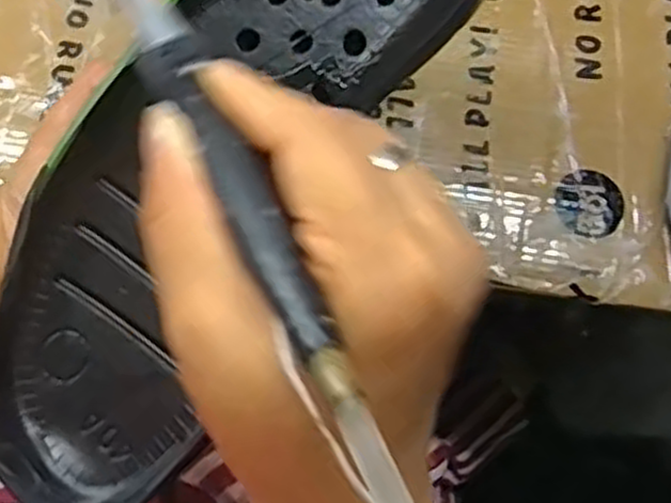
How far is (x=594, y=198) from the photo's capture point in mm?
409

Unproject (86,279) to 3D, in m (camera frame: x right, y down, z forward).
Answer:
(-0.094, 0.010, 0.300)

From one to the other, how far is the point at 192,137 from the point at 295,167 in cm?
3.0

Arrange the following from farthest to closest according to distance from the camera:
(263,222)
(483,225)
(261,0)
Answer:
(483,225) → (261,0) → (263,222)

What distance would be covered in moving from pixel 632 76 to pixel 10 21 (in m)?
0.325

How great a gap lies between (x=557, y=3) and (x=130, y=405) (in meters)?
0.299

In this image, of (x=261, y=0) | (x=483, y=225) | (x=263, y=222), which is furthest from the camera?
(x=483, y=225)

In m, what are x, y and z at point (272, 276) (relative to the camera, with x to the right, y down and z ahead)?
(-0.014, 0.005, 0.173)

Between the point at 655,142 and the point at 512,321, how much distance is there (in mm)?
670

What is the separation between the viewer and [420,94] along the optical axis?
0.417 metres

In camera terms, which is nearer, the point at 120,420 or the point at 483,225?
the point at 120,420

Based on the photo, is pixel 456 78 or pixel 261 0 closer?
pixel 261 0

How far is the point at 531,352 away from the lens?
3.557 feet

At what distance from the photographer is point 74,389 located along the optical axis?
298mm

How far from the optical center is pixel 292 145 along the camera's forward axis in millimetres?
177

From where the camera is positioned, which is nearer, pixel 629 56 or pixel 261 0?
pixel 261 0

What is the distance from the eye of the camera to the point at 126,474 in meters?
0.291

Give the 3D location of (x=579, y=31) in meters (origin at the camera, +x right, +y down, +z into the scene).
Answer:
(0.127, -0.116, 0.428)

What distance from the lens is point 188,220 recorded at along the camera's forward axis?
0.602 feet

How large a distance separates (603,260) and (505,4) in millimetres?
141

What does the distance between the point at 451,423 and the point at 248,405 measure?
0.473m

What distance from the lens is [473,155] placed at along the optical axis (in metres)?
0.409

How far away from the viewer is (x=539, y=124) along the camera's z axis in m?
0.414
